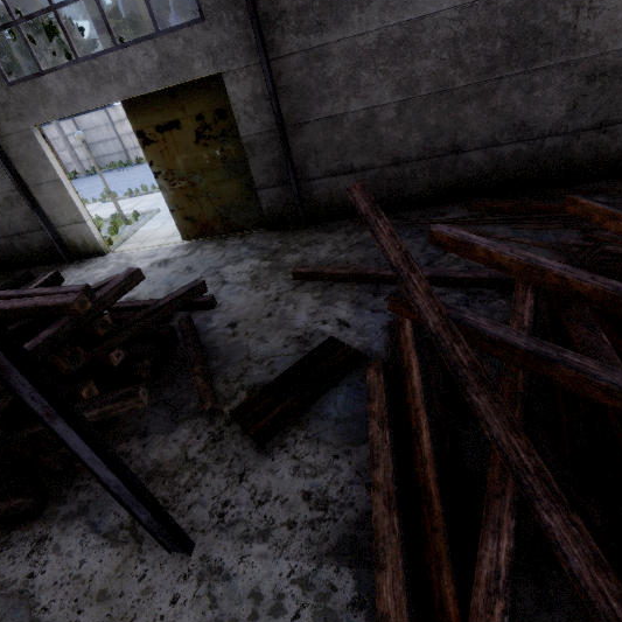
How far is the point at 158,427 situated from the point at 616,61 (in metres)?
10.4

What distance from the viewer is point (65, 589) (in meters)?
3.80

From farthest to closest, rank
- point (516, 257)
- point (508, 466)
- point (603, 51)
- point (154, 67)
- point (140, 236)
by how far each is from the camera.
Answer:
point (140, 236), point (154, 67), point (603, 51), point (516, 257), point (508, 466)

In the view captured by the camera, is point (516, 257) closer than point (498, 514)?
No

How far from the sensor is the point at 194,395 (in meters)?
5.74

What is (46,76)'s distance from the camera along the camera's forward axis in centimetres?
878

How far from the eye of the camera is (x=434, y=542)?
3.15 metres

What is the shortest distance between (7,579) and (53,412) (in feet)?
10.1

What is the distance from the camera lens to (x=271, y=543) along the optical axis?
12.4 ft

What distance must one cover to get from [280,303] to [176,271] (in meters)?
3.84

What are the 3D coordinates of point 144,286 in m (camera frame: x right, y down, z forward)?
(-4.25, -0.62, 9.33)

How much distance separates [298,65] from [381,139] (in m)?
2.38

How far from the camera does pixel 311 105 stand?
8371mm

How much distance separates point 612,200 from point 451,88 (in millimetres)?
3973

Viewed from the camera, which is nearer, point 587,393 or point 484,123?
point 587,393

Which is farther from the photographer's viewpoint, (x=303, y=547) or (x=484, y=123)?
(x=484, y=123)

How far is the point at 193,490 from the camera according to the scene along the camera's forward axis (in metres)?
4.42

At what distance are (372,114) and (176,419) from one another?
291 inches

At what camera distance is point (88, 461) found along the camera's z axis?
293 cm

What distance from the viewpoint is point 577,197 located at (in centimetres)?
568

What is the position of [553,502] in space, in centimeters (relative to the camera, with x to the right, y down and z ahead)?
(166, 132, 263)

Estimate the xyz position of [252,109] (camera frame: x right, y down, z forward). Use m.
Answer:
(-1.37, -4.68, 8.58)

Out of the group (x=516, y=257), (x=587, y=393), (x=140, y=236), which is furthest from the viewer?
(x=140, y=236)
